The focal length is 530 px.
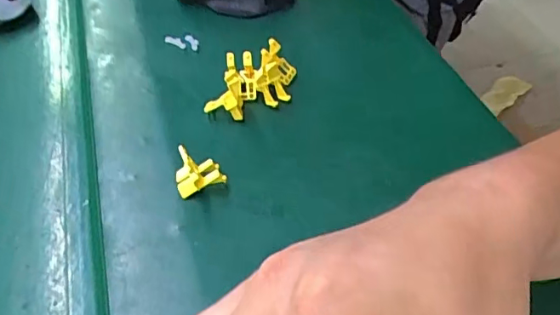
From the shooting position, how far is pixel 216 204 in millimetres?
335

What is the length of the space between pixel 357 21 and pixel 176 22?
0.16 meters

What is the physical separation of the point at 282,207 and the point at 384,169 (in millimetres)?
81

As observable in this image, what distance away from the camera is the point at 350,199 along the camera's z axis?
13.56 inches

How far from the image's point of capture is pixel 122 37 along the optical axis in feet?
1.50

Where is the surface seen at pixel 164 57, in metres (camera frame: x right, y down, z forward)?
(-0.095, -0.083, 0.440)

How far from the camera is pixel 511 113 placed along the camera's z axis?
148.4 centimetres

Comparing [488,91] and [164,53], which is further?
[488,91]

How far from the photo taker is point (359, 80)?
1.414ft

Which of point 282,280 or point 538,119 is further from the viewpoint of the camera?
point 538,119

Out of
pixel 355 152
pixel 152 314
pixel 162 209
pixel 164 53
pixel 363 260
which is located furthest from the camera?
pixel 164 53

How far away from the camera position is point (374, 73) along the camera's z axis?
0.43 meters

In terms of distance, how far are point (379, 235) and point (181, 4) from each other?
1.210 ft

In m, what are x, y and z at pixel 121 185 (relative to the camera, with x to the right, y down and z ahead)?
(-0.102, 0.018, 0.342)

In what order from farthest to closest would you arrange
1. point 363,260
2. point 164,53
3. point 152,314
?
1. point 164,53
2. point 152,314
3. point 363,260

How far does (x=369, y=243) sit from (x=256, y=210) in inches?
6.62

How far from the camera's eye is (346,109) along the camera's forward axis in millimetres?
415

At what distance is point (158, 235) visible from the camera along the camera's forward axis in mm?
315

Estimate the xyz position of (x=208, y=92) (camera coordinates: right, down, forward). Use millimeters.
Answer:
(-54, -50, 406)

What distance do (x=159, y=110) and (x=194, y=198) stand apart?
3.52 inches

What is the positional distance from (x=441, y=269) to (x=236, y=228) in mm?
176

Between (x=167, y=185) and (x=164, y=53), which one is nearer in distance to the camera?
(x=167, y=185)

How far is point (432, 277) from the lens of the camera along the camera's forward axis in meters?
0.16
